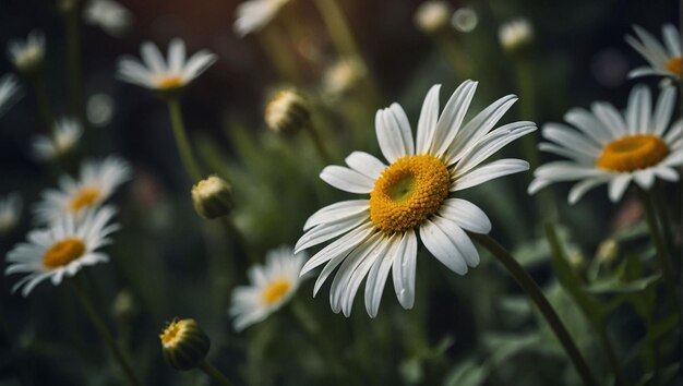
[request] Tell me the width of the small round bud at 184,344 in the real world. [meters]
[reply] 0.012 m
